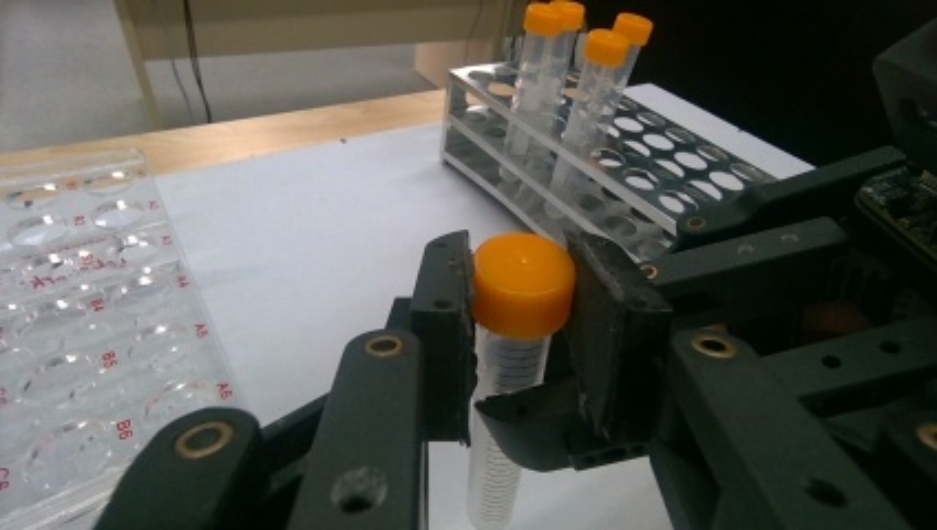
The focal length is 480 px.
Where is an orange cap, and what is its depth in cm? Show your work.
Position in the image: (524, 270)
Edges: (523, 235), (523, 338)
Apparent size = 338 - 235 = 103 px
Real size ≈ 2.1 cm
Distance = focal length * real size / apparent size = 480 * 2.1 / 103 = 9.8 cm
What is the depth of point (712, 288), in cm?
11.9
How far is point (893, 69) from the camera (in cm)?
9.3
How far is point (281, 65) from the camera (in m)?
2.150
